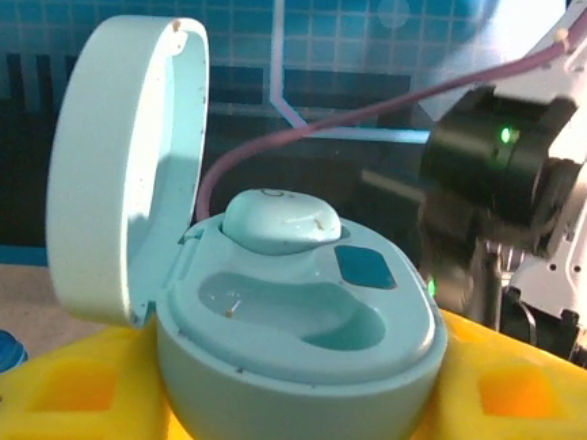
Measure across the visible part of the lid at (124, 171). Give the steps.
True span ≈ 4.1 cm
Endpoints: (101, 321), (148, 17)
Span in the image = √((148 - 101)² + (321 - 17)²) = 308 px
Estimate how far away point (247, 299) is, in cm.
7.5
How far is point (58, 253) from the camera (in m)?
0.061
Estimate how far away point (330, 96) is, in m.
0.738
